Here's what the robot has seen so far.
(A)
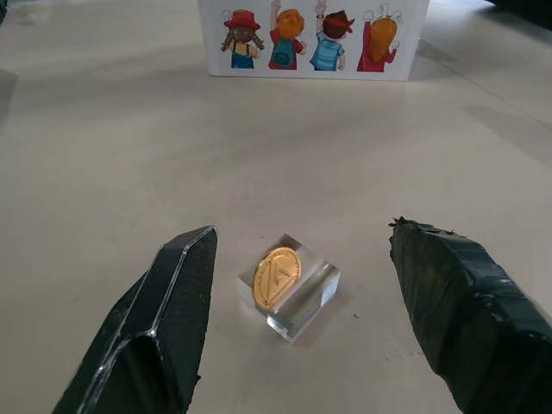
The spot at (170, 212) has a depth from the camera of 0.167 m.
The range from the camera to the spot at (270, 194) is 0.175 m.
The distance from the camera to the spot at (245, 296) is 0.128 m.
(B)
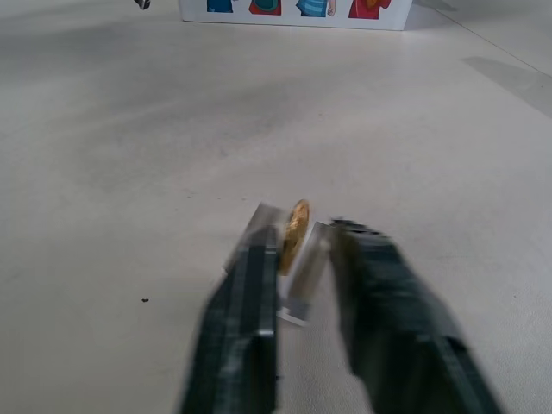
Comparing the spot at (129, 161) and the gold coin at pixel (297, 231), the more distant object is the spot at (129, 161).
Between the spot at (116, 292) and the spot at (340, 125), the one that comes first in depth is the spot at (116, 292).
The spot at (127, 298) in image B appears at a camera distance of 0.102 m.
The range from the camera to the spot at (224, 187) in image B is 0.136 m.
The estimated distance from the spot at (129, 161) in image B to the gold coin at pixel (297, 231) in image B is 0.086 m.
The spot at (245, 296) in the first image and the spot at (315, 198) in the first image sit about 0.066 m from each other.
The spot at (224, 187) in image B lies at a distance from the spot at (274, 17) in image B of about 0.162 m.
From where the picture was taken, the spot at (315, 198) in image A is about 0.172 m away.
